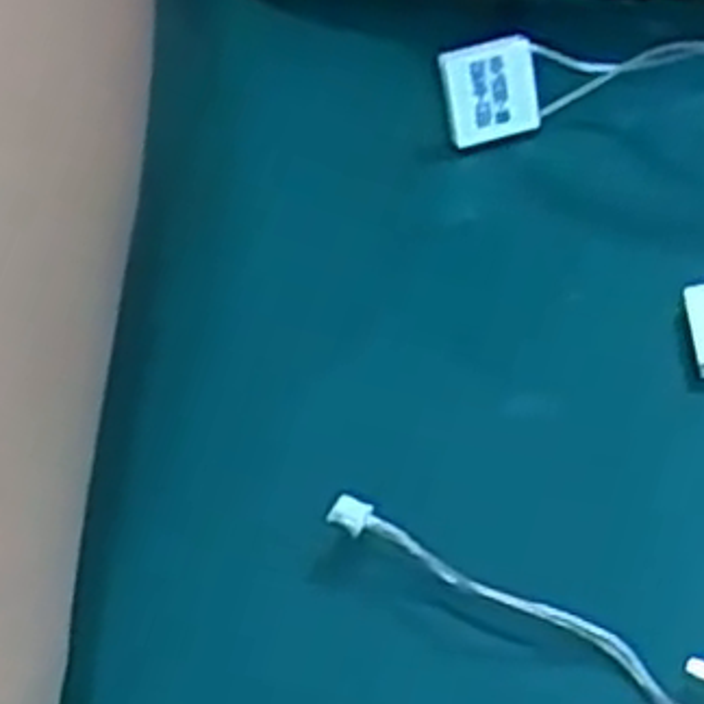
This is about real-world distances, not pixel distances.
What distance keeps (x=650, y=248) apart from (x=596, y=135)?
29 mm

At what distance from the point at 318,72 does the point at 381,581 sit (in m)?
0.11

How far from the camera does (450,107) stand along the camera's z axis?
253 millimetres

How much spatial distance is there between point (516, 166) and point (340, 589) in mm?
91

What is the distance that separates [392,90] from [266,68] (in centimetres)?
2.3

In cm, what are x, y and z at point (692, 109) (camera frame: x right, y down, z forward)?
(6.1, -4.3, 26.3)

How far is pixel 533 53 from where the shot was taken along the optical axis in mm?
254

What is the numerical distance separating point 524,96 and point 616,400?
62mm

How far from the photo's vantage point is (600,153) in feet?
0.85

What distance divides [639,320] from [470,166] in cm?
4.5

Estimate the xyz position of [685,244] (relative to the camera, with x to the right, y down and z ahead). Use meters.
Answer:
(0.055, -0.018, 0.241)

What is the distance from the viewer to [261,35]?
0.28 metres

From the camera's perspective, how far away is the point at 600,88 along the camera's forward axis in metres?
0.26

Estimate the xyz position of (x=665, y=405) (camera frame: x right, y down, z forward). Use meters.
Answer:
(0.047, 0.008, 0.219)

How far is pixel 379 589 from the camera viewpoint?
0.653 ft

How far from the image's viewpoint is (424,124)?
0.26m

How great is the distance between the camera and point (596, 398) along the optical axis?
0.732 ft

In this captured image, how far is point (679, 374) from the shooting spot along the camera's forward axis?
22.3 cm
